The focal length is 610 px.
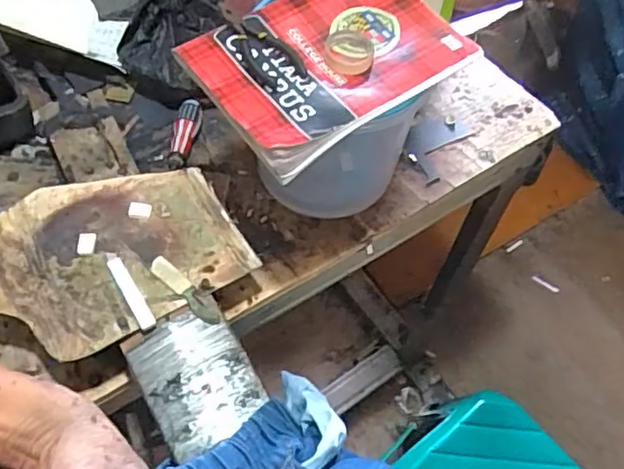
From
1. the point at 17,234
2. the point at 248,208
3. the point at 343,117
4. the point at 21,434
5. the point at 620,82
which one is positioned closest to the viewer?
the point at 21,434

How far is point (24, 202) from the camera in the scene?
633 mm

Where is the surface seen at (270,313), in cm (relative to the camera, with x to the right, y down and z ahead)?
(-4.9, 9.3, 71.8)

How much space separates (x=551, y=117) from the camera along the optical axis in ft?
2.73

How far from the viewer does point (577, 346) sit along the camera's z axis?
1580 millimetres

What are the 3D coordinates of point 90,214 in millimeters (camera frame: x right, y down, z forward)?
(-227, -21, 625)

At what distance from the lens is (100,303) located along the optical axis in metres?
0.58

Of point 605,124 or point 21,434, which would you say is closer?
point 21,434

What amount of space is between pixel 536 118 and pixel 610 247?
1.08 meters

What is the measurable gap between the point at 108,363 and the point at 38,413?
23.0 cm

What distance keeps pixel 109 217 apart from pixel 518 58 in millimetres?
1512

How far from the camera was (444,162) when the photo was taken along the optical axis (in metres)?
0.78

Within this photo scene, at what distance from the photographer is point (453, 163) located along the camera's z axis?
0.78 metres

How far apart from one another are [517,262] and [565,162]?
0.44m

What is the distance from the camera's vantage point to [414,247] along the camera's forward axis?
142.4cm

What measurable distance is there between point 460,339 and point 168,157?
1077 millimetres

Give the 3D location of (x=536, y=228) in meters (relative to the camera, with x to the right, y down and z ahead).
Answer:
(0.650, -0.019, 1.749)

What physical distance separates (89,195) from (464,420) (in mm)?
678

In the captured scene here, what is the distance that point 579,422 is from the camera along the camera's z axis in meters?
1.46

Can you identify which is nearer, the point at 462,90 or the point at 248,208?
the point at 248,208

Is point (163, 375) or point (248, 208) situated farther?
point (248, 208)

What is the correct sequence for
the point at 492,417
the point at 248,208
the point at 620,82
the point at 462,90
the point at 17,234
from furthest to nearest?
the point at 620,82, the point at 492,417, the point at 462,90, the point at 248,208, the point at 17,234

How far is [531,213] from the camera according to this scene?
1764 millimetres
